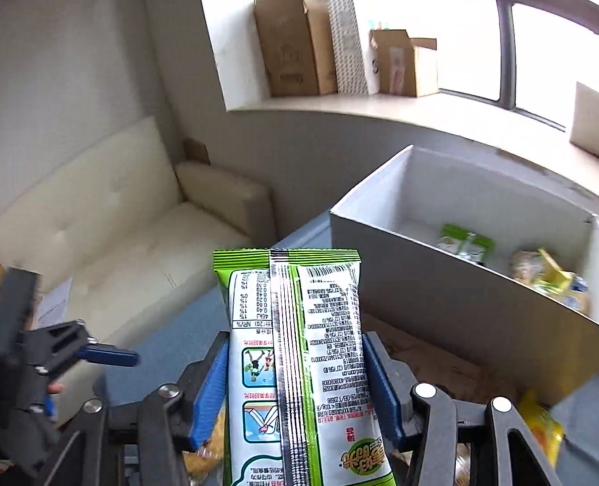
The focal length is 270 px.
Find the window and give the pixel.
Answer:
[566, 46]

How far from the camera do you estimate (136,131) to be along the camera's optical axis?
0.970m

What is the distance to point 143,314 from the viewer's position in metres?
0.665

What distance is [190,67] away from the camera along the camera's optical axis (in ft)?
2.609

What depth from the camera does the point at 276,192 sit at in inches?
32.92

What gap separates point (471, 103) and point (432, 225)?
22.95 inches

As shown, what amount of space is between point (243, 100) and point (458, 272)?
0.875 meters

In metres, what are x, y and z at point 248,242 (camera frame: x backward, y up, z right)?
(-0.888, 0.002, -0.166)

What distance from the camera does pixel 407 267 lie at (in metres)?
0.205

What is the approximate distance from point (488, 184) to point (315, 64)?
62.6 cm

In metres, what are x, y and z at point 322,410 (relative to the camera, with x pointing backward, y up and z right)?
(-0.089, -0.063, 0.009)

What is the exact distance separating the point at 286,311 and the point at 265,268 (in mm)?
27

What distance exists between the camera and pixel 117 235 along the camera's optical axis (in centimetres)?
103.4

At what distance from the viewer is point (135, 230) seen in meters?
1.073

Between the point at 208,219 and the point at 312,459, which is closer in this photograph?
the point at 312,459

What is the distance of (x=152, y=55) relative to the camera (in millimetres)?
918

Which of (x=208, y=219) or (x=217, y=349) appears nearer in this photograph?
(x=217, y=349)

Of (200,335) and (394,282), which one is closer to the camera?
(394,282)
